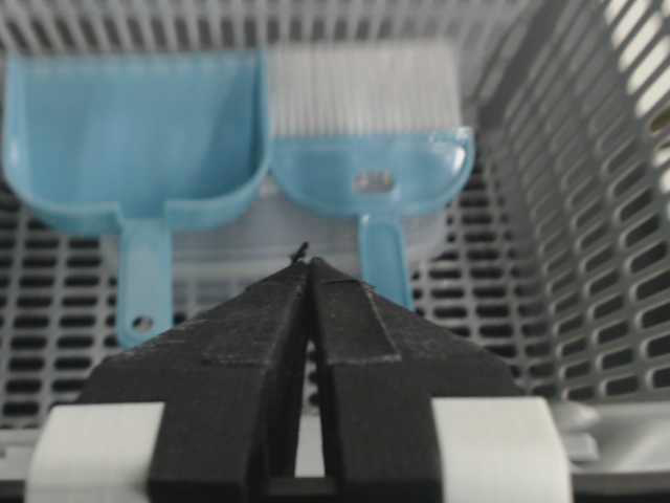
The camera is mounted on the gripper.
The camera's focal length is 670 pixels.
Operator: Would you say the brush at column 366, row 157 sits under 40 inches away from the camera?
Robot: Yep
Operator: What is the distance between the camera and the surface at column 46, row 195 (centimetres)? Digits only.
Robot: 38
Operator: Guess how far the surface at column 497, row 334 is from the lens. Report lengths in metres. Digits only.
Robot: 0.46
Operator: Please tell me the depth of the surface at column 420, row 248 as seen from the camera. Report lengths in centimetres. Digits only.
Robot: 39
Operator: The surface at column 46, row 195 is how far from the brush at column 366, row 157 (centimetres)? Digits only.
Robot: 19
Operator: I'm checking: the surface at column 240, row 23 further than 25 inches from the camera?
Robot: Nope
